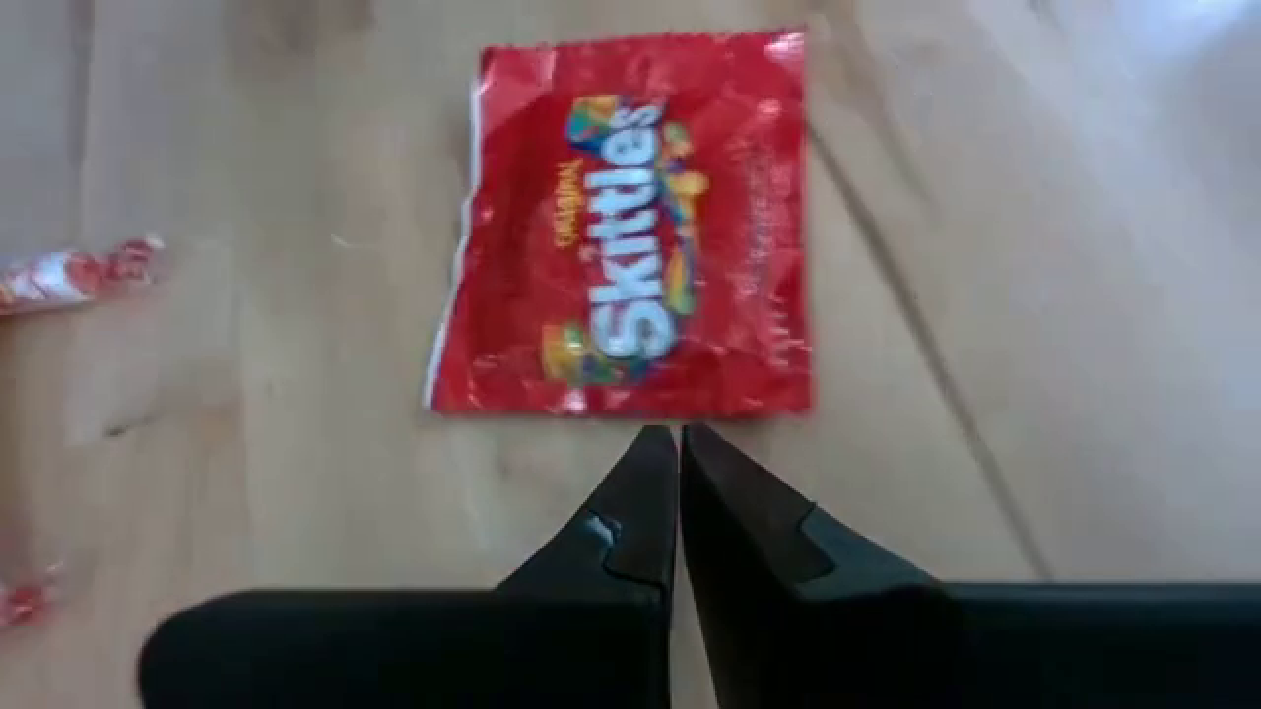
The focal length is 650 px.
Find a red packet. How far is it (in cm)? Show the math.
Location: (627, 304)
Endpoints: (464, 228), (801, 222)
Apparent size = sqrt((801 - 464)**2 + (228 - 222)**2) = 337 px
Actual size ~ 6.7 cm
Depth = focal length * actual size / apparent size = 650 * 6.7 / 337 = 12.9 cm
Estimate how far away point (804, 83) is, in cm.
13.9
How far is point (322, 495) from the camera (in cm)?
12.4
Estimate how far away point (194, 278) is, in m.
0.149
